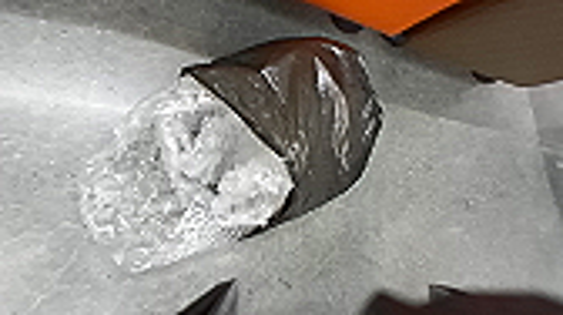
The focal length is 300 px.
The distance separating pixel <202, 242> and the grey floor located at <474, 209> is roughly ninety-four centimetres.
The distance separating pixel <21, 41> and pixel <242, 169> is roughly thirty-nine centimetres.
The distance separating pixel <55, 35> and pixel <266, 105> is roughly thirty-seven centimetres.
